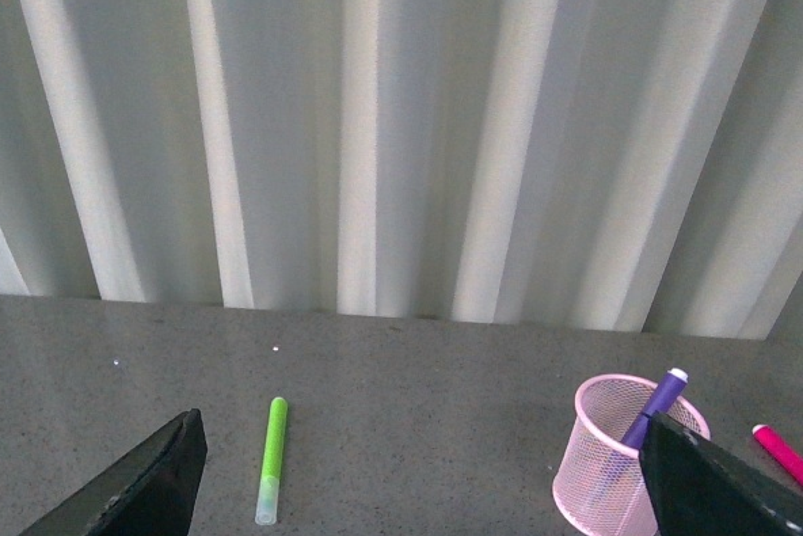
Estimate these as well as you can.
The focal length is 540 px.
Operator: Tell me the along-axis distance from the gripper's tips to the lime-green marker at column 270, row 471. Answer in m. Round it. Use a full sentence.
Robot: In the pointing direction, the distance still to close between the jaws and the lime-green marker at column 270, row 471 is 0.24 m.
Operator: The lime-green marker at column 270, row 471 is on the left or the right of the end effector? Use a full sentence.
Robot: To reach the lime-green marker at column 270, row 471, the hand has to go left.
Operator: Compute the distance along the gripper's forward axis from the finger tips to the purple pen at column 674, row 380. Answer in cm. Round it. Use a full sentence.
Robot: The axial distance from the jaws to the purple pen at column 674, row 380 is 24 cm.
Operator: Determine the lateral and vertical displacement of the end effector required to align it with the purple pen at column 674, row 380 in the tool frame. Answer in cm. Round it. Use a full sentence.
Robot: To line the gripper up with the purple pen at column 674, row 380 in its own frame, it should move 22 cm to the right and 17 cm down.
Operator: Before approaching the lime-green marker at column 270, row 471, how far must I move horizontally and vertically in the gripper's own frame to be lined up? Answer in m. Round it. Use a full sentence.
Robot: To line the gripper up with the lime-green marker at column 270, row 471 in its own frame, it should move 0.09 m to the left and 0.26 m down.
